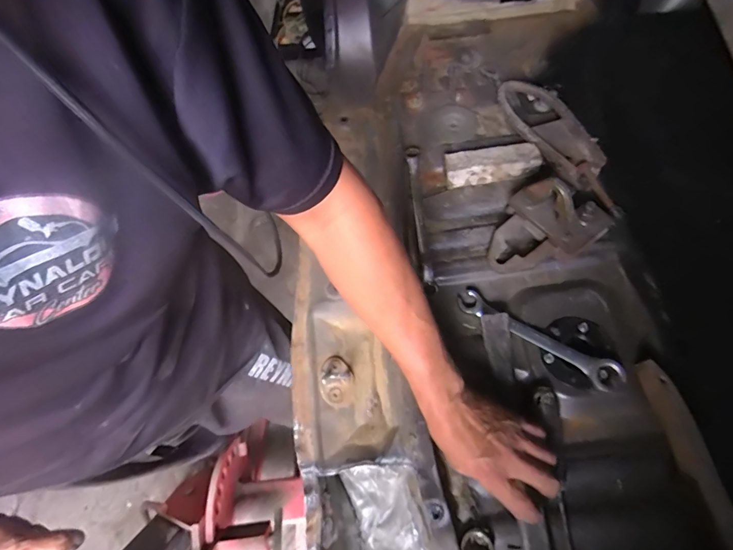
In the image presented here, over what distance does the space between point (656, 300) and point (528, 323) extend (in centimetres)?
16.8

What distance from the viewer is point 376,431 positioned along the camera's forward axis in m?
0.50

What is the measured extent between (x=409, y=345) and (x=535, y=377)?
7.89 inches

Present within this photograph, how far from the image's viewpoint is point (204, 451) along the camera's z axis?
35.17 inches

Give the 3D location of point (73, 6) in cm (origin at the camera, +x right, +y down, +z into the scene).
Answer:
(-11.9, -10.9, 16.5)

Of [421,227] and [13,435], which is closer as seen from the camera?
[13,435]

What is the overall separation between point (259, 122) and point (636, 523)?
0.54m

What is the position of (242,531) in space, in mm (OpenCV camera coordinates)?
(-255, 529, 852)

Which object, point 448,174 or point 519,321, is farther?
point 448,174

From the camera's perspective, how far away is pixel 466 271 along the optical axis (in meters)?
0.57

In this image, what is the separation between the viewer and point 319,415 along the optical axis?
49.8cm

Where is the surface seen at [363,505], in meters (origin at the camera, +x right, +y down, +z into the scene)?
(-0.003, 0.294, 0.520)

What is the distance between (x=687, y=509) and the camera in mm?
412

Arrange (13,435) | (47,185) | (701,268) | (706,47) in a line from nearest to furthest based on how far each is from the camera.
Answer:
(47,185) < (13,435) < (701,268) < (706,47)

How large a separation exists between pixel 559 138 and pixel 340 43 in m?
0.40

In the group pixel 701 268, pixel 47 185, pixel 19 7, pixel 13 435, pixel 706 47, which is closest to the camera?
pixel 19 7

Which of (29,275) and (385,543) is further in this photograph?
(385,543)

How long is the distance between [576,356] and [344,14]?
0.63m

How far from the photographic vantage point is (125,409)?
1.071 ft

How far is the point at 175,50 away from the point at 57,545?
18.11 inches

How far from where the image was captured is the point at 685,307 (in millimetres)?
483

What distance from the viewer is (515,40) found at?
2.548ft

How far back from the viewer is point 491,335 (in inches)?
20.23
